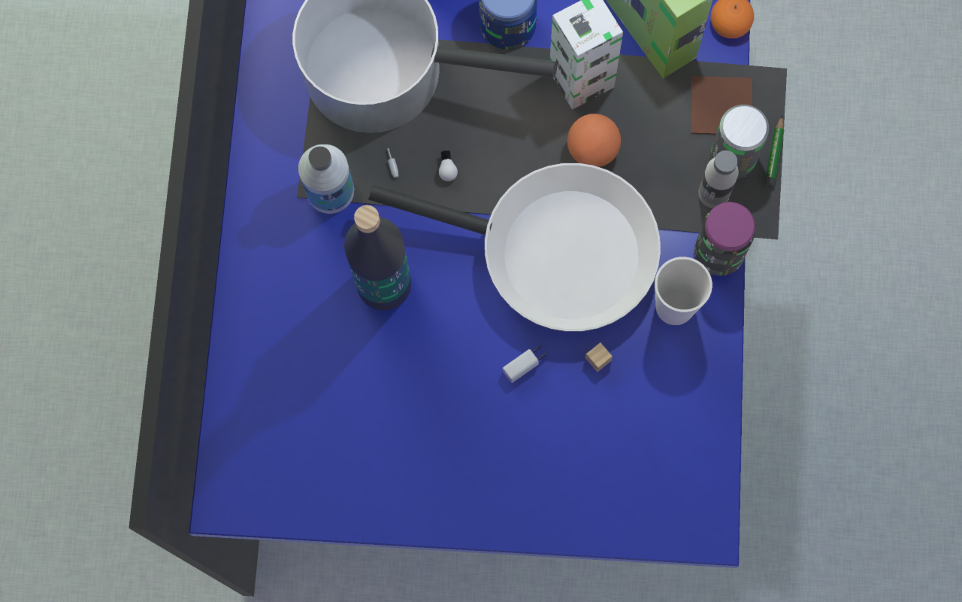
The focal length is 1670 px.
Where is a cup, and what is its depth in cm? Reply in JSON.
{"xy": [681, 290], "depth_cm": 230.5}
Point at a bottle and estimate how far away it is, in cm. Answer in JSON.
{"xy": [718, 179], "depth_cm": 223.9}
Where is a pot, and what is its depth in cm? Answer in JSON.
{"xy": [382, 60], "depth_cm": 240.1}
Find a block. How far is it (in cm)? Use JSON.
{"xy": [598, 357], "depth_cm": 226.3}
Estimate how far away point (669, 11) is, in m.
2.207
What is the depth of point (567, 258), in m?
2.320
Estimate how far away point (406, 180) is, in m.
2.357
